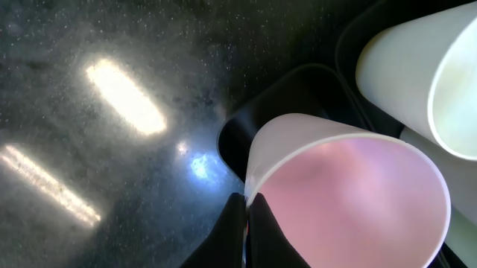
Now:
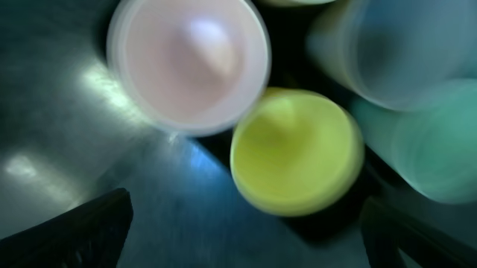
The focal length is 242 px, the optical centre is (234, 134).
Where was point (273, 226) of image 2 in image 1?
out of view
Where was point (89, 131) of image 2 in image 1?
[159, 207]
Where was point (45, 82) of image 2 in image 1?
[123, 157]
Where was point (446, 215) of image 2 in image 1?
out of view
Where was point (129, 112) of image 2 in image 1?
[204, 192]
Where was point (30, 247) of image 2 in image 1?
on the gripper
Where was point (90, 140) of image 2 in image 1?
[158, 215]
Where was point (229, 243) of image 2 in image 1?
out of view
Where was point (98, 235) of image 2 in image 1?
on the gripper
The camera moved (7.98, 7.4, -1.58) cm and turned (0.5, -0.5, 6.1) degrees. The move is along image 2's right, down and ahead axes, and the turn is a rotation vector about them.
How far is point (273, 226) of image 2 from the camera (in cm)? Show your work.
In image 1: out of view, so can't triangulate
Depth by eye ~ 28.6 cm
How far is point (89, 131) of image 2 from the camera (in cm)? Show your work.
In image 1: (159, 207)
Lens distortion: small
Without the rotation = (159, 207) rotated by (-0.5, 0.5, -6.1) degrees = (169, 217)
Parallax in y = 217 - 131 = 86 px
Pixels from centre = 217 - 134 = 83 px
Depth = (focal length * move down - pixels from centre * move ahead) / parallax = (242 * 7.4 - 83 * (-1.58)) / 86 = (1790.8 - (-131.14)) / 86 = 1921.94 / 86 = 22.3 cm
